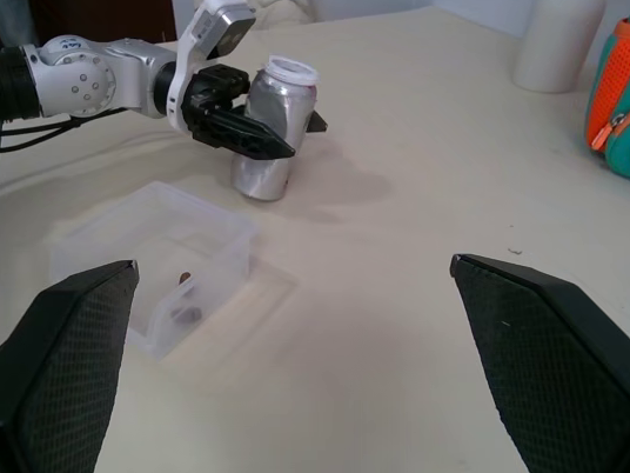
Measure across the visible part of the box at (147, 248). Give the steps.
True span ~ 10.7 cm
Endpoints: (98, 212), (223, 304)
Span in pixels = sqrt((223 - 98)**2 + (304 - 212)**2) = 155 px
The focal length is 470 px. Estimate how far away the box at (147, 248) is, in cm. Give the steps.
Depth = focal length * true span / span in pixels = 470 * 10.7 / 155 = 32.4 cm
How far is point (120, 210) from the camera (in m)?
0.327
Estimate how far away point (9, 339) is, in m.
0.065
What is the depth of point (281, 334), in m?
0.305
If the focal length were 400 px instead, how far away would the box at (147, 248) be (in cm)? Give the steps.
Depth = focal length * true span / span in pixels = 400 * 10.7 / 155 = 27.6 cm
